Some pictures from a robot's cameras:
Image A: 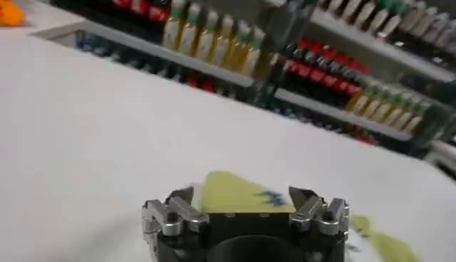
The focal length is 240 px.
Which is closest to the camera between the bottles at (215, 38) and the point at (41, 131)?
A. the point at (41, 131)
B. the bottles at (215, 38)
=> A.
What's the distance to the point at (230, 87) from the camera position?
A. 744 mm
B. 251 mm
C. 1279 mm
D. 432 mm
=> C.
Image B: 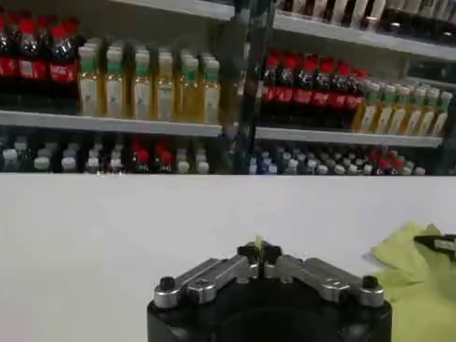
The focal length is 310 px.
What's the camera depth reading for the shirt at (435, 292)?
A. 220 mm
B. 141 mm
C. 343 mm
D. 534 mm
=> C.
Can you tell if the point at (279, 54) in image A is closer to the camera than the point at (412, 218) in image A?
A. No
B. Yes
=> A.
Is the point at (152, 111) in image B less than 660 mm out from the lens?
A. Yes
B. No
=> B.
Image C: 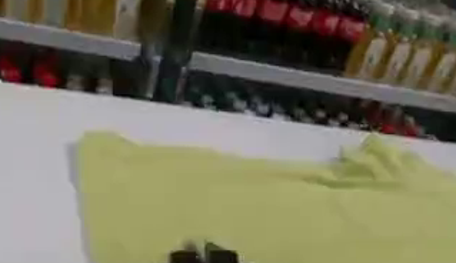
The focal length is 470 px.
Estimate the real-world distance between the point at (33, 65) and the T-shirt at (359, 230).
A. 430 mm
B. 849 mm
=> B.
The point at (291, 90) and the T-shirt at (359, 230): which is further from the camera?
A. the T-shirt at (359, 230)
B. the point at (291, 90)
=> B.
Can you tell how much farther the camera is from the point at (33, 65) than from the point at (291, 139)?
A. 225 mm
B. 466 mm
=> B.
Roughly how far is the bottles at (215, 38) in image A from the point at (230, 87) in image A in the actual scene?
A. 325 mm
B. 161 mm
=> A.
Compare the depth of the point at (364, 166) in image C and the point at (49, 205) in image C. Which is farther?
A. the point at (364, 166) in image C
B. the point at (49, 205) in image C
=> A.
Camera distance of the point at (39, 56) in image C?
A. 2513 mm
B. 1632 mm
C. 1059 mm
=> C.
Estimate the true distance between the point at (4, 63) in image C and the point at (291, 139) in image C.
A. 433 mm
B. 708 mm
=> B.
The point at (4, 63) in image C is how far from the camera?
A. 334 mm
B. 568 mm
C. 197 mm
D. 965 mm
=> D.
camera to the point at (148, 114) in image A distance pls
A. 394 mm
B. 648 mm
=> A.
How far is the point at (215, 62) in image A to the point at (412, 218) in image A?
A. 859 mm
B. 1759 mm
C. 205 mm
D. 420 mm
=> A.
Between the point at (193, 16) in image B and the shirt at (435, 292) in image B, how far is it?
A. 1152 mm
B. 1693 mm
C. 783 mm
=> A.
